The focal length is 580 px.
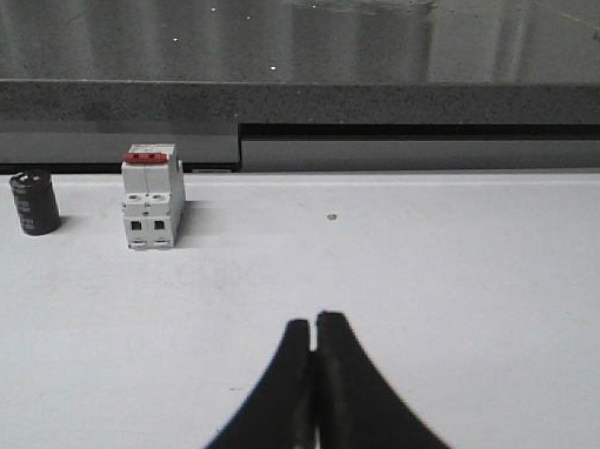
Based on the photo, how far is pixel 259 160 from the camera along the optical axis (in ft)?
1.935

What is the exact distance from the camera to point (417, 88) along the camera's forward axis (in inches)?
20.75

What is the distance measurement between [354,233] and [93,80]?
0.883 feet

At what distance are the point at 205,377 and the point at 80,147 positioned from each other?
0.312m

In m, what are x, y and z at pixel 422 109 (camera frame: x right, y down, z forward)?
(0.115, -0.107, 0.538)

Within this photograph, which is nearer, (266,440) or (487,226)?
(266,440)

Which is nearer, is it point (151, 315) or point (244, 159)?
point (151, 315)

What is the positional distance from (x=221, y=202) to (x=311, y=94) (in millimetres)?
128

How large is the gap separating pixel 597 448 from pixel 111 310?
302 millimetres

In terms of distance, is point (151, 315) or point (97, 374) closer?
point (97, 374)

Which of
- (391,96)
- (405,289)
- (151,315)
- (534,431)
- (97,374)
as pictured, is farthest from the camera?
(391,96)

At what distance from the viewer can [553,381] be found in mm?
346

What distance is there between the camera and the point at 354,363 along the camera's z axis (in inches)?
3.66

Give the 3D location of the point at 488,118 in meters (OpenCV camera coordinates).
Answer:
(0.179, -0.101, 0.545)

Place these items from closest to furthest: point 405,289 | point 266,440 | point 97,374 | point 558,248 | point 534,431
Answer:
point 266,440
point 534,431
point 97,374
point 405,289
point 558,248

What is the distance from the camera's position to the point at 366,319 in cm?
39.3

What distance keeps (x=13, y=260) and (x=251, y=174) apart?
0.225 metres

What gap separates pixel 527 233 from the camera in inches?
19.29

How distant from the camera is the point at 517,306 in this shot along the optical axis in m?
0.407

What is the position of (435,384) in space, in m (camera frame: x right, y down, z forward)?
(0.079, 0.094, 0.342)

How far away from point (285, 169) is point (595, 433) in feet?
1.202

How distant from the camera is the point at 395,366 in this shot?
355 mm

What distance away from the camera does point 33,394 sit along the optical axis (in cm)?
33.5
